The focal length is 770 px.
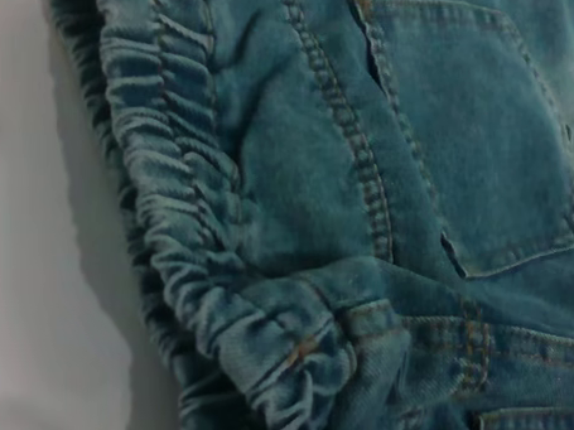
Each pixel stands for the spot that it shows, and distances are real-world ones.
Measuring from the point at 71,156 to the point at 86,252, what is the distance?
0.097ft

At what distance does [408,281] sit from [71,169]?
0.388 ft

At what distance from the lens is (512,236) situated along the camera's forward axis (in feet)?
1.134

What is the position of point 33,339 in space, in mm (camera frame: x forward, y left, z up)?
(210, 68, -34)

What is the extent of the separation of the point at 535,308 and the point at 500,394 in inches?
2.64

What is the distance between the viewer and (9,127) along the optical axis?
0.222 meters

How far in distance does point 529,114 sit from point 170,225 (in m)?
0.218

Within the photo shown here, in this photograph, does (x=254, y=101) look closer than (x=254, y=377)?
No

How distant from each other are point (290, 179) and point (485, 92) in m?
0.145

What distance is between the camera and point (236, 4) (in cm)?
26.3

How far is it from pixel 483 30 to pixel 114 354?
24.7cm

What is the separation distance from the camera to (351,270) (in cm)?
25.2

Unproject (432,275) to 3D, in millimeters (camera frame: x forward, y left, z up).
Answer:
(278, -52, -22)

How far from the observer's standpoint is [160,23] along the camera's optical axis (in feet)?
0.782

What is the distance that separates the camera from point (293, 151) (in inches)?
10.00

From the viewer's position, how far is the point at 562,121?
40.6 centimetres

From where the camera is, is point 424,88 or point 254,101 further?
point 424,88

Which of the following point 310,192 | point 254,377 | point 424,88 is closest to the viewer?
point 254,377

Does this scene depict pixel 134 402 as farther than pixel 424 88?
No

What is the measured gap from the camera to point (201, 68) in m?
0.246

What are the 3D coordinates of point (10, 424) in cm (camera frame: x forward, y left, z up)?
(20.1, 7.1, -5.4)

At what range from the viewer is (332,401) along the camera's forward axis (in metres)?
0.226

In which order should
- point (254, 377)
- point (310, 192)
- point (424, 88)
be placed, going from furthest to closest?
point (424, 88) > point (310, 192) > point (254, 377)
